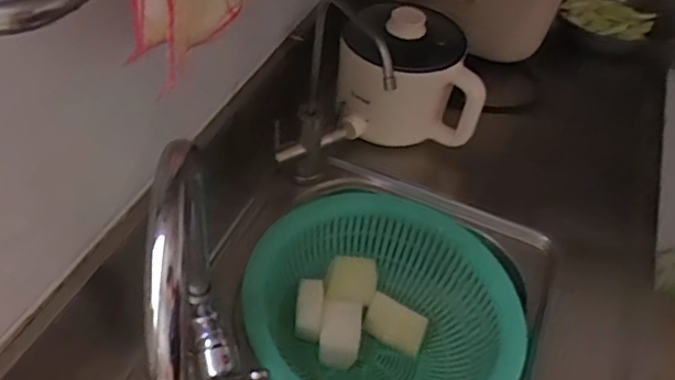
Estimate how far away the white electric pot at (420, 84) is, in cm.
87.6
